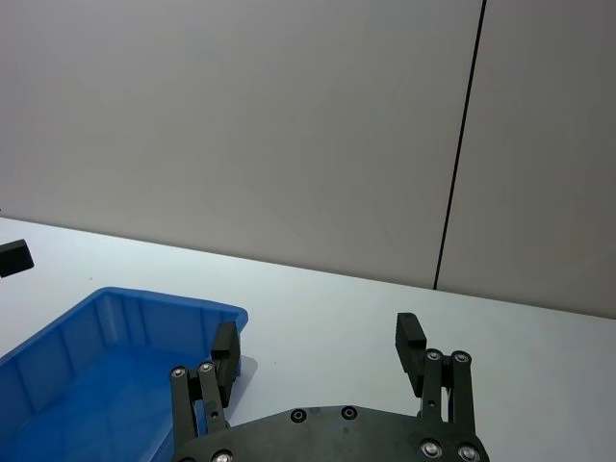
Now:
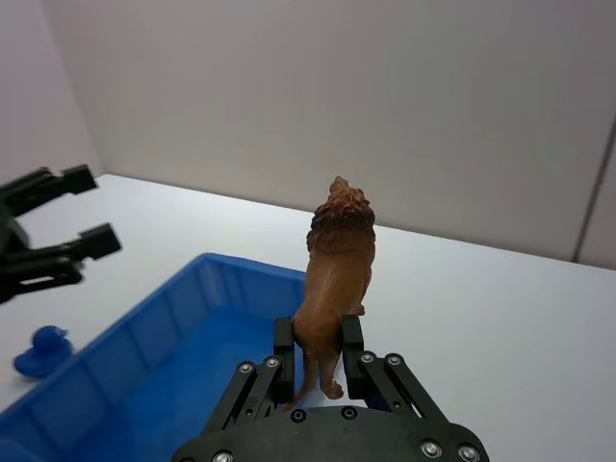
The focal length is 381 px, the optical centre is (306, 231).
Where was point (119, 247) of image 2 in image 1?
[31, 266]
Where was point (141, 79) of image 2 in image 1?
[31, 116]
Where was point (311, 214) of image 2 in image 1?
[213, 254]
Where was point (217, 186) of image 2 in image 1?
[112, 227]
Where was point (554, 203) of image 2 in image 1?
[415, 241]
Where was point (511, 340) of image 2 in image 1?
[387, 352]
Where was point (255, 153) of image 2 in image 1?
[156, 195]
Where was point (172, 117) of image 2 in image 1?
[66, 157]
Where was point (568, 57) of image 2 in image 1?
[415, 130]
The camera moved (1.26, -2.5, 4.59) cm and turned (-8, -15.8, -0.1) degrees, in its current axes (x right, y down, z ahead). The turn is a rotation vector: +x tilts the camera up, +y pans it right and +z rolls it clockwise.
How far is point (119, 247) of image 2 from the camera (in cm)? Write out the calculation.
Match in image 1: (31, 266)
Lens distortion: small
Corrected for the turn = (31, 266) rotated by (8, 15.8, 0.1) degrees = (168, 211)
Disparity in x = 168 − 119 = 49 px
Pixels from centre = 168 − 306 = -138 px
Depth = (focal length × move right − pixels from centre × move ahead) ÷ disparity = (381 × 1.26 − (-138) × 4.59) ÷ 49 = (480.06 − (-633.42)) ÷ 49 = 1113.48 ÷ 49 = 22.7 cm
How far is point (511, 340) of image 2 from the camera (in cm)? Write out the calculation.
Match in image 1: (387, 352)
Lens distortion: small
Corrected for the turn = (387, 352) rotated by (8, 15.8, 0.1) degrees = (501, 305)
Disparity in y = 305 − 340 = -35 px
Pixels from centre = 305 − 231 = 74 px
Depth = (focal length × move down − pixels from centre × move ahead) ÷ disparity = (381 × (-2.5) − 74 × 4.59) ÷ (-35) = (-952.5 − 339.66) ÷ (-35) = -1292.16 ÷ (-35) = 36.9 cm
